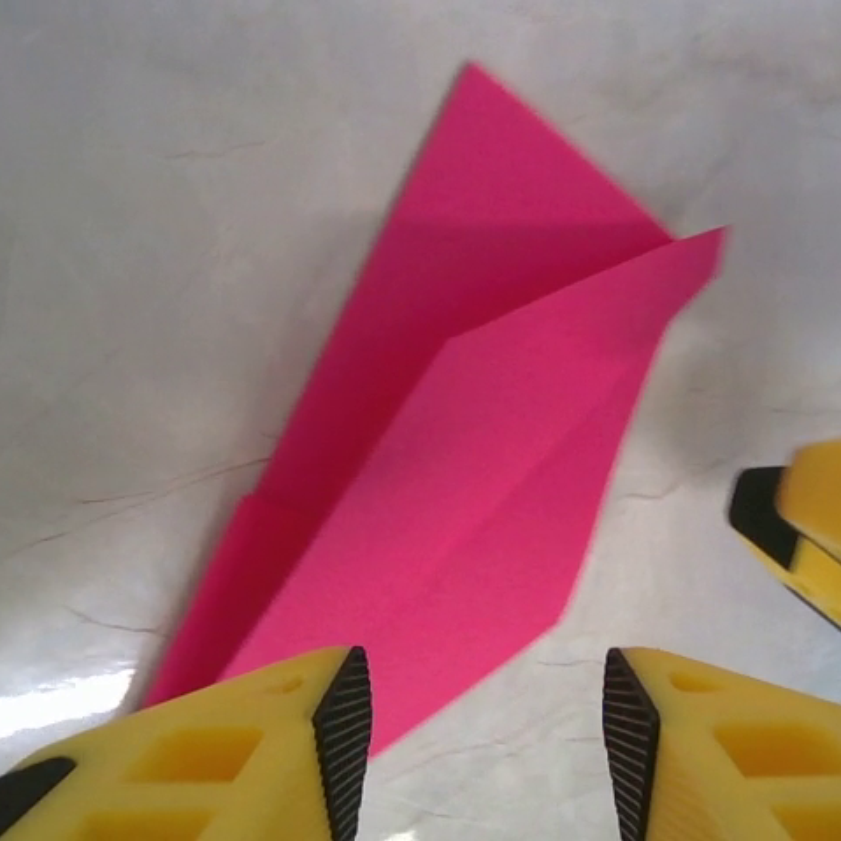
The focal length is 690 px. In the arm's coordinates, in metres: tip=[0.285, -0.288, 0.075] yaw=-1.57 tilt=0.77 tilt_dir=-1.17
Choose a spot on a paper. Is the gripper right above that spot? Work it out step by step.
Paper: pixel (416, 518)
Spot straight below the gripper: (301, 574)
Offset right in the picture ≈ 0.025 m
Offset up in the picture ≈ 0.006 m
Picture right, in the arm's axes = (cos(yaw), sin(yaw)) = (cos(-1.57), sin(-1.57)) = (0.001, -1.000)
Picture up, in the arm's axes = (-sin(yaw), cos(yaw)) = (1.000, 0.001)
Move = offset right × picture right + offset up × picture up = 0.025 × (0.001, -1.000) + 0.006 × (1.000, 0.001) = (0.006, -0.025) m
Target = tip + move = (0.285, -0.288) + (0.006, -0.025) = (0.291, -0.313) m
Distance to move = √(0.006² + (-0.025)²) = 0.026 m
Lined up (within 0.02 m)? 0.026 ≥ 0.02, so no
